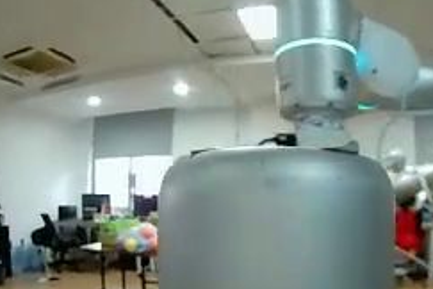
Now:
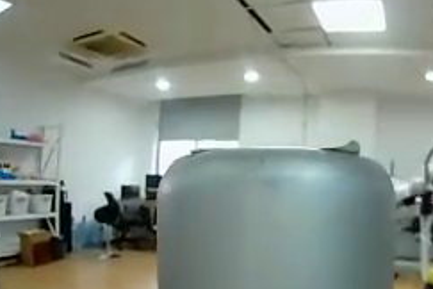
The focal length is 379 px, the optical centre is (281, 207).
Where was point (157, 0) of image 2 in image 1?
[83, 14]
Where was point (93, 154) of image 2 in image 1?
[28, 175]
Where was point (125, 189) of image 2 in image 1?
[62, 210]
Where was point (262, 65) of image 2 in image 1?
[191, 76]
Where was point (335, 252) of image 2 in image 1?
moved
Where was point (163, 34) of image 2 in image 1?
[91, 49]
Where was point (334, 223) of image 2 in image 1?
moved
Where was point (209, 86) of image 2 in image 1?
[140, 101]
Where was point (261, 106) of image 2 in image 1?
[193, 118]
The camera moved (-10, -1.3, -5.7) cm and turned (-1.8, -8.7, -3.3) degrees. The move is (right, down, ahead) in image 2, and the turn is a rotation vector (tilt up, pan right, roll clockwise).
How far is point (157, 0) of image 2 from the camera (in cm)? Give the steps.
In image 1: (83, 14)
Lens distortion: too large to triangulate
Depth ≈ 281.4 cm
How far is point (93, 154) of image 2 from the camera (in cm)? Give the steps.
In image 1: (28, 175)
Lens distortion: too large to triangulate
Depth ≈ 499.4 cm
